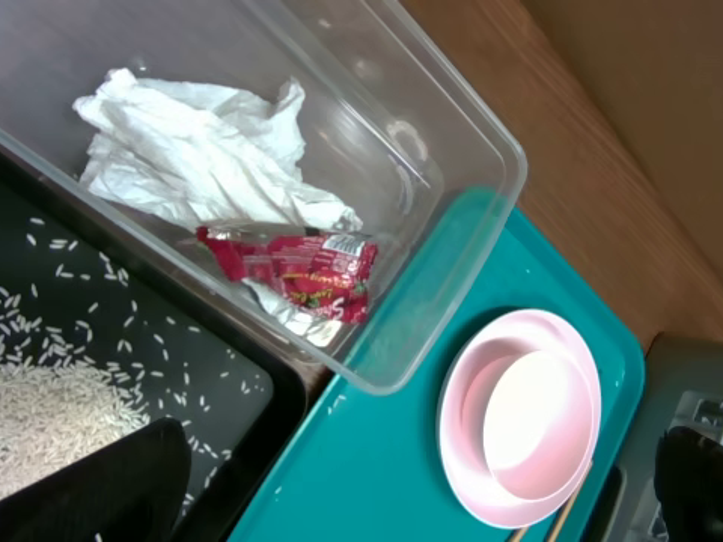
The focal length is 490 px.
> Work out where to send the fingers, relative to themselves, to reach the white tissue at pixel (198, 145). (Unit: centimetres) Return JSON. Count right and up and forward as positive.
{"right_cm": -12.6, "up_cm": 1.7, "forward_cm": 20.3}
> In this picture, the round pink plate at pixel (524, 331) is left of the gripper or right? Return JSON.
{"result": "right"}
